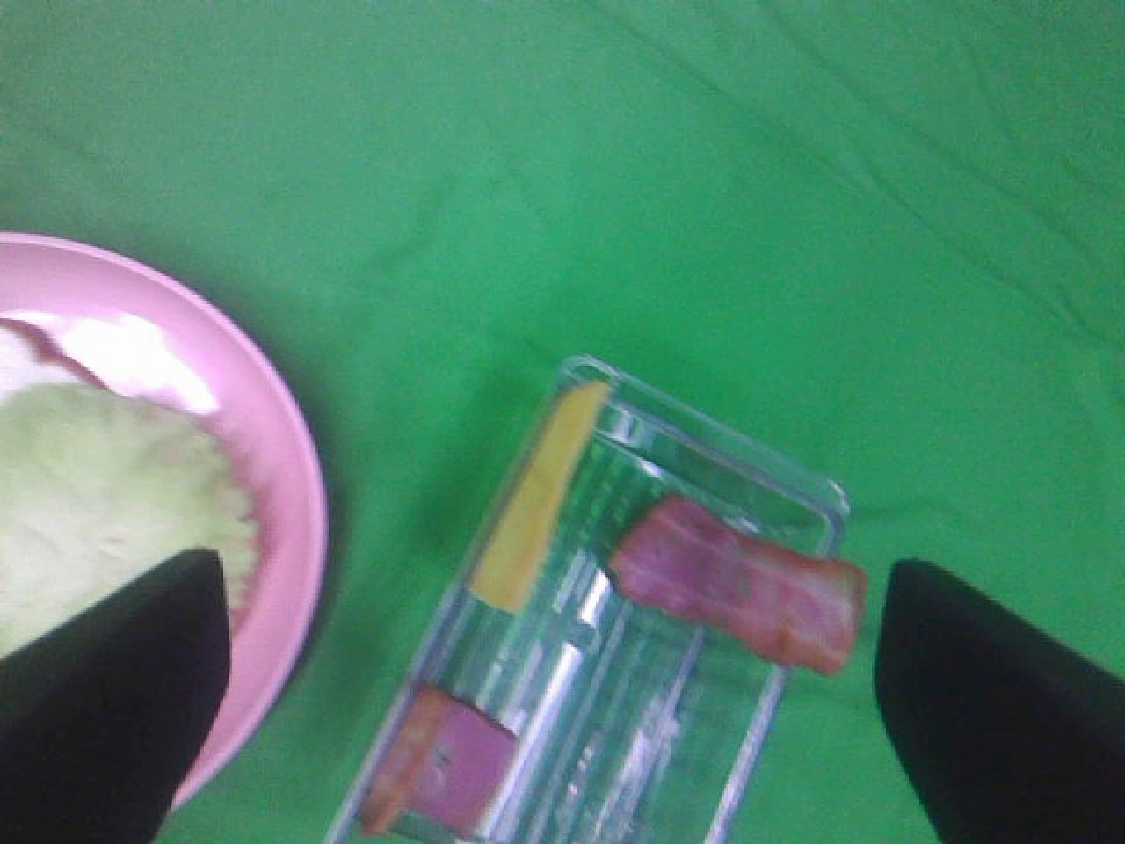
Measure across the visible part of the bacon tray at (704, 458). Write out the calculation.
True size ≈ 13.2 cm
Edge pixels: (447, 594), (759, 748)
Size in the image = √((759 − 447)² + (748 − 594)²) = 348 px
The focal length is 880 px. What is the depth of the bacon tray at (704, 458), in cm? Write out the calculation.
Distance from the camera = focal length × true size ÷ size in the image = 880 × 13.2 ÷ 348 = 33.4 cm
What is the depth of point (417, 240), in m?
0.36
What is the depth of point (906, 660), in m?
0.11
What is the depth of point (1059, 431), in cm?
45.5
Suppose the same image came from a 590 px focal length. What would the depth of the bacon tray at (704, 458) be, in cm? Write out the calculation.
Distance from the camera = focal length × true size ÷ size in the image = 590 × 13.2 ÷ 348 = 22.4 cm
